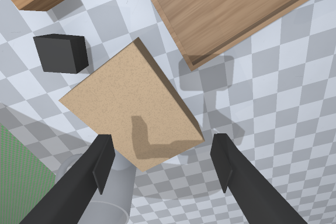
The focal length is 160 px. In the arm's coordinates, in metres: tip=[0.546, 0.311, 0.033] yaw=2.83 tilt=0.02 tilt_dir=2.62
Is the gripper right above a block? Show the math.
Block: pixel (62, 53)
Spot straight below the gripper: (161, 104)
Offset right in the image ≈ -0.105 m
Offset up in the image ≈ 0.056 m
Image right, in the arm's axes = (cos(yaw), sin(yaw)) = (cos(2.83), sin(2.83)) = (-0.952, 0.307)
Image up, in the arm's axes = (-sin(yaw), cos(yaw)) = (-0.307, -0.952)
Move = offset right × image right + offset up × image up = -0.105 × (-0.952, 0.307) + 0.056 × (-0.307, -0.952) = (0.083, -0.086) m
New position = tip + move = (0.546, 0.311) + (0.083, -0.086) = (0.629, 0.225) m
Length of the move = √(0.083² + (-0.086)²) = 0.120 m
Lined up (within 0.02 m)? 0.120 ≥ 0.02, so no
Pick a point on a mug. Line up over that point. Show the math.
Mug: pixel (111, 195)
Spot straight below the gripper: (161, 104)
Offset right in the image ≈ -0.067 m
Offset up in the image ≈ -0.112 m
Image right, in the arm's axes = (cos(yaw), sin(yaw)) = (cos(2.83), sin(2.83)) = (-0.952, 0.307)
Image up, in the arm's axes = (-sin(yaw), cos(yaw)) = (-0.307, -0.952)
Move = offset right × image right + offset up × image up = -0.067 × (-0.952, 0.307) + (-0.112) × (-0.307, -0.952) = (0.098, 0.086) m
New position = tip + move = (0.546, 0.311) + (0.098, 0.086) = (0.644, 0.397) m
Length of the move = √(0.098² + 0.086²) = 0.130 m
Already lined up (within 0.02 m)? 0.130 ≥ 0.02, so no
